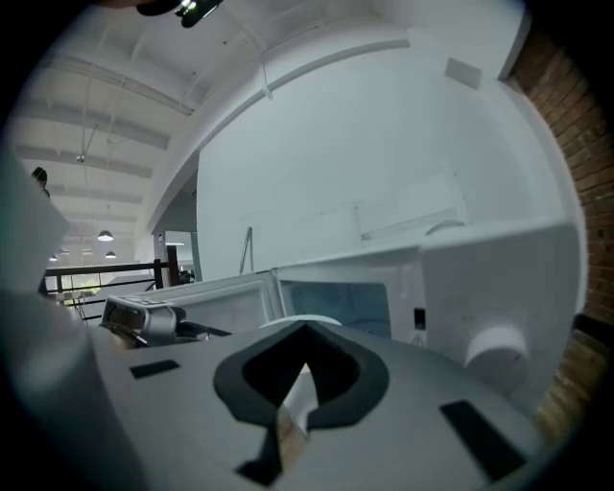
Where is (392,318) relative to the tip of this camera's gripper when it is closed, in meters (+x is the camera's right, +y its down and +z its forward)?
(0.092, 0.018, 0.019)

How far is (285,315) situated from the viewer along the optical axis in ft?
1.15

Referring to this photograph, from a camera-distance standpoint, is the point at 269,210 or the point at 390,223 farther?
the point at 269,210

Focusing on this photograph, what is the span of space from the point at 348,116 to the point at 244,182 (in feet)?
2.52

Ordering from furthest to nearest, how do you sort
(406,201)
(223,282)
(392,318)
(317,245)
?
(317,245)
(406,201)
(223,282)
(392,318)

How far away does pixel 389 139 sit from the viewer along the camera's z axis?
534 mm

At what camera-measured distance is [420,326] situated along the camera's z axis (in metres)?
0.10

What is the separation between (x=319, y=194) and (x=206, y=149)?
1.48m

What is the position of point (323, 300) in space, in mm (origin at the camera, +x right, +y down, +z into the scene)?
(51, 167, 443)

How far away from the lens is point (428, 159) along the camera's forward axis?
0.47 meters

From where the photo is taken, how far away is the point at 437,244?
6.8cm

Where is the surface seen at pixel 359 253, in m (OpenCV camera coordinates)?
(0.055, 0.006, 0.151)

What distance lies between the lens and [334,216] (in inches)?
25.60

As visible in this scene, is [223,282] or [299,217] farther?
[299,217]

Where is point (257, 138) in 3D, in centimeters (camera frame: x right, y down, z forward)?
(-36.2, -79.0, 87.0)

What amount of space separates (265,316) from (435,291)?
34.7 cm

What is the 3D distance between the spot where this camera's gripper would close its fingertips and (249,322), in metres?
0.27

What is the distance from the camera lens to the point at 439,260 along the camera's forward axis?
6.7 cm

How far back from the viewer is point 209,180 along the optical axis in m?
1.11

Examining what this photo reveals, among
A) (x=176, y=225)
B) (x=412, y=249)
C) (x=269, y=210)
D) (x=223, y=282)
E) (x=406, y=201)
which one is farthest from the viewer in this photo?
(x=176, y=225)

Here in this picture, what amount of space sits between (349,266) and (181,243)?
5.70 m

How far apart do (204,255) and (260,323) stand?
110.9cm

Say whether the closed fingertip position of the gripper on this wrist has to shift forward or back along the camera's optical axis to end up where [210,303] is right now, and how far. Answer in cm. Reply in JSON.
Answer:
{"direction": "forward", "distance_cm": 16.1}

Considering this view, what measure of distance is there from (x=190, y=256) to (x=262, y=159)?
16.865 ft

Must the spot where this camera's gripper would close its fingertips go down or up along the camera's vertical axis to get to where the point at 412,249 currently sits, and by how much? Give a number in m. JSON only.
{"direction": "up", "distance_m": 0.052}

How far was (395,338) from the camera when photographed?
122 millimetres

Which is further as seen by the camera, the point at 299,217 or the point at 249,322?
the point at 299,217
